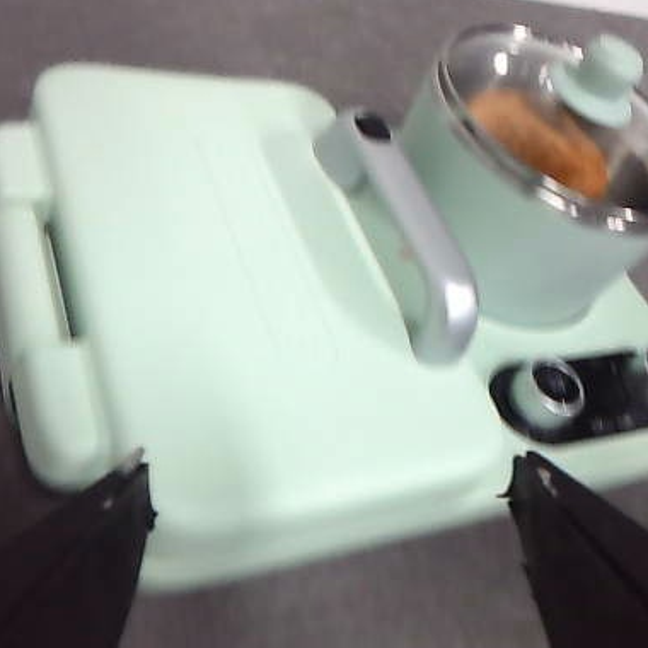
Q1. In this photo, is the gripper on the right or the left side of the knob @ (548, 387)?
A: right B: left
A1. B

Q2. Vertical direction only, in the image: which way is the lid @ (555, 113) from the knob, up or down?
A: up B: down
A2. A

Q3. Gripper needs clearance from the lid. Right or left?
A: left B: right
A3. A

